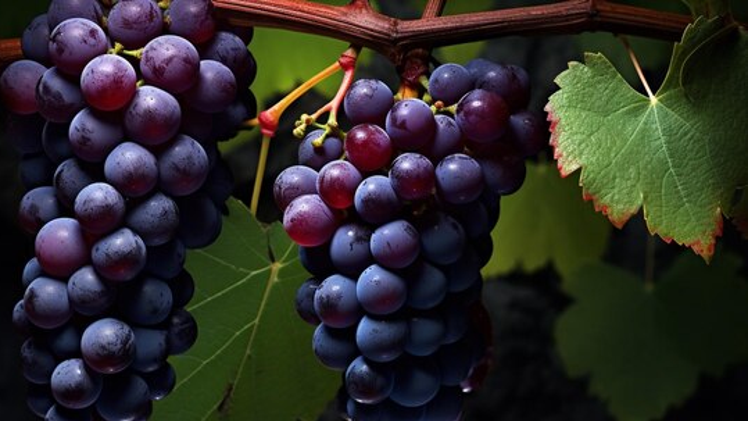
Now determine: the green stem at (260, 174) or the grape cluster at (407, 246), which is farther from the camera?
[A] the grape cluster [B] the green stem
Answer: B
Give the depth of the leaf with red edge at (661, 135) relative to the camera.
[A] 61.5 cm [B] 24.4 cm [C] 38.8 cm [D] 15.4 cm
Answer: A
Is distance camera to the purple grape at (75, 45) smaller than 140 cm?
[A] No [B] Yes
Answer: B
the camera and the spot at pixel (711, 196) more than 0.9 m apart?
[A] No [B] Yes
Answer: A
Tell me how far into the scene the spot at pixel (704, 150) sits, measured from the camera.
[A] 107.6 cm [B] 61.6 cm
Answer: B
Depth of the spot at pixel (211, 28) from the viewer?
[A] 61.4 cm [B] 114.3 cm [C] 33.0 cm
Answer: A
